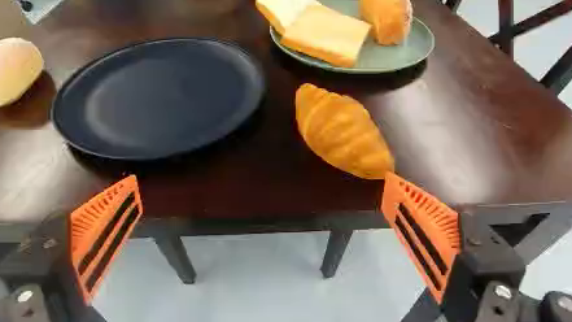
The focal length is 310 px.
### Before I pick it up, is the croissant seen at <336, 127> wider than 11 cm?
no

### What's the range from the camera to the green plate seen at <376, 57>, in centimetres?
Roughly 46.1 cm from the viewpoint.

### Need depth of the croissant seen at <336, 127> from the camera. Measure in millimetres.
About 296 mm from the camera.

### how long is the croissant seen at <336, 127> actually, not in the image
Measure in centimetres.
10.8 cm, roughly.

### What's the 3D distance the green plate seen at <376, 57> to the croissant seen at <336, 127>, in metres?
0.217 m

